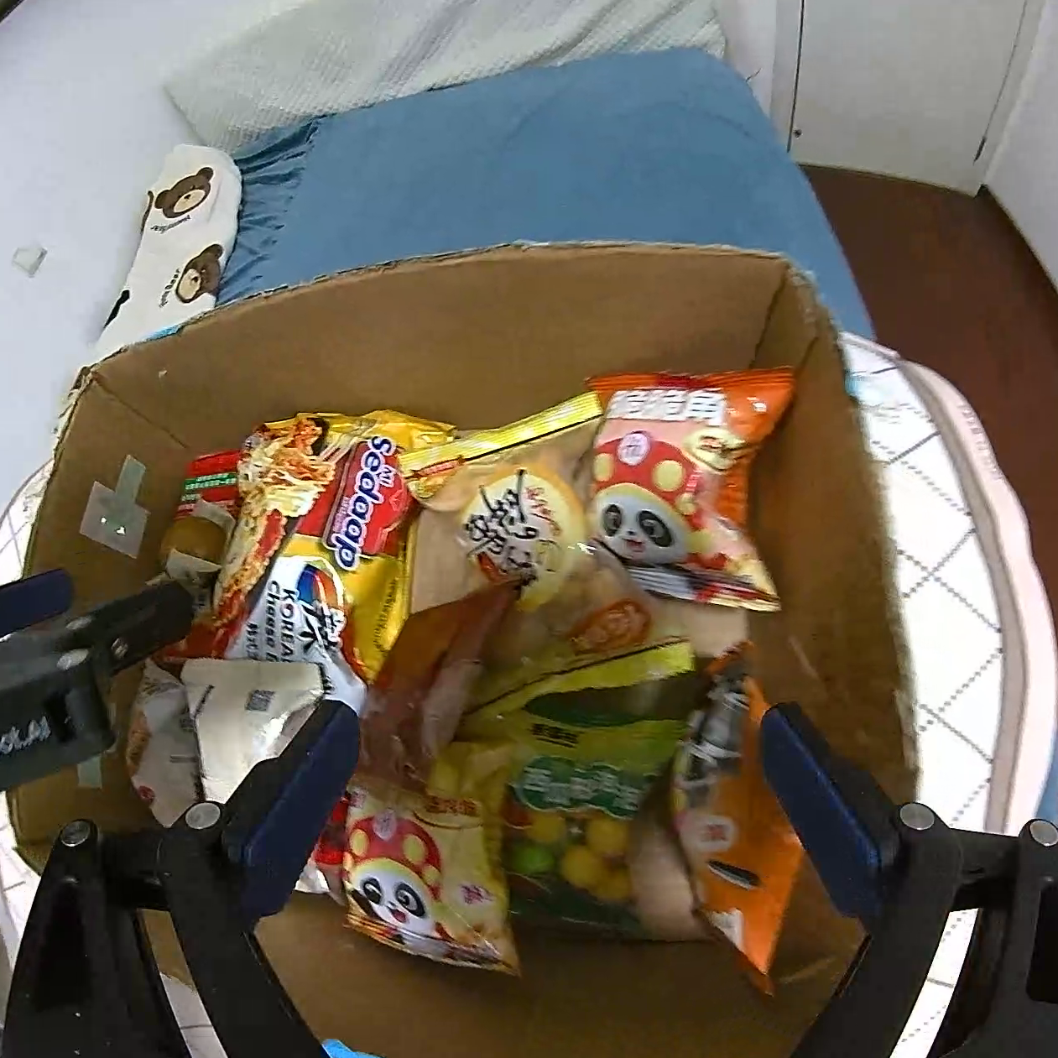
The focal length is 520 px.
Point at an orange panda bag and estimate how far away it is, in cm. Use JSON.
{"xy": [675, 444], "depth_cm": 16.5}
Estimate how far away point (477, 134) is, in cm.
79.3
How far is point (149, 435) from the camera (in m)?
0.220
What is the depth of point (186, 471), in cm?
25.2
